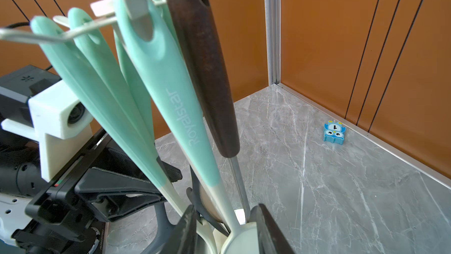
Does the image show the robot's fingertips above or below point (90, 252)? Above.
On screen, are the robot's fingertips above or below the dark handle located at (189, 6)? Below.
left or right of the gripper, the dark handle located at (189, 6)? Left.
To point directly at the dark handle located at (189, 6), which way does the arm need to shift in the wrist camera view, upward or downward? Up.
